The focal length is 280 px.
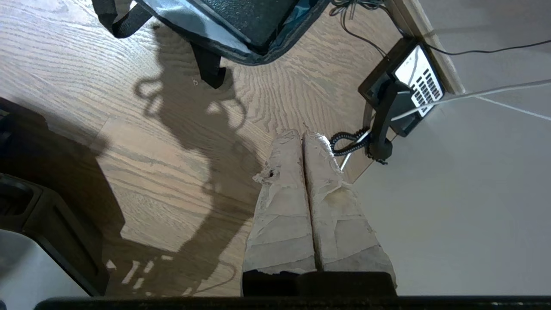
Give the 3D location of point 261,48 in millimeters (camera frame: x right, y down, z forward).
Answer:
(-21, -144, 370)

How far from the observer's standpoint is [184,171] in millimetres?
590

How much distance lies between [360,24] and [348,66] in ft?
0.279

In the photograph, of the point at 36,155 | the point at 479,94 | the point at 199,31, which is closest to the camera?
the point at 199,31

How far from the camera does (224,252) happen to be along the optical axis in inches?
29.74

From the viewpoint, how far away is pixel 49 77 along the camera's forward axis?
426mm

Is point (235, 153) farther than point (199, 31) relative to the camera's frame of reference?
Yes

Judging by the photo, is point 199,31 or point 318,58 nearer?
point 199,31

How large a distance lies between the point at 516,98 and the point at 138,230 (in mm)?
844

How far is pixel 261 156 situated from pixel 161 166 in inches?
8.52

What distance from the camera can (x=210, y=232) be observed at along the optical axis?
701 mm

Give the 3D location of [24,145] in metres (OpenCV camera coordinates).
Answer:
(-0.422, -0.017, 0.457)

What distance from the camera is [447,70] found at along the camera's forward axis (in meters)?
0.640

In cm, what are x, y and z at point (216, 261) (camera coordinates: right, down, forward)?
(-16.8, 29.1, 76.1)

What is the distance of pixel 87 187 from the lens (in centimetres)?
53.2

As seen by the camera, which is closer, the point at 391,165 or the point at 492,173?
the point at 492,173

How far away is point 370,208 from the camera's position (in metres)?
0.724

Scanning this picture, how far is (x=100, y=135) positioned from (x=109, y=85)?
0.311ft

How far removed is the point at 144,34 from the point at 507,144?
71.3cm

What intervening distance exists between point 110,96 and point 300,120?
37.4 centimetres

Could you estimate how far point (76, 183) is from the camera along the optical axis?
0.520m

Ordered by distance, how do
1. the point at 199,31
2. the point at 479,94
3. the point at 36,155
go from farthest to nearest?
the point at 479,94
the point at 36,155
the point at 199,31

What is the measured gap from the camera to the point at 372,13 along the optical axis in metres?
0.568
